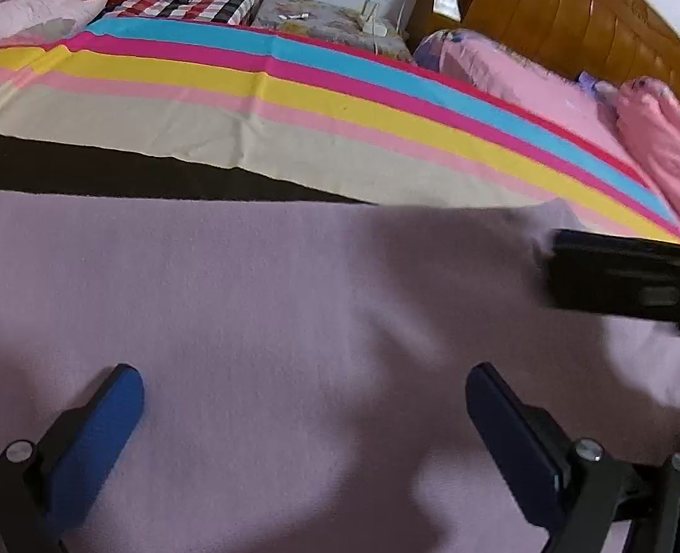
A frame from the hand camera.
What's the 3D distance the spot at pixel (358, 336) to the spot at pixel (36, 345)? 11.2 cm
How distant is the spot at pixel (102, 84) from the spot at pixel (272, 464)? 25.2 cm
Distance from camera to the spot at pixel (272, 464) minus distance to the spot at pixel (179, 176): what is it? -7.2 cm
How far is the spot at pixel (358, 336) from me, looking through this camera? 13.9 cm
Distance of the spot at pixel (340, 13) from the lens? 113.4 cm
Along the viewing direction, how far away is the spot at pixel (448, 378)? 14.0 cm
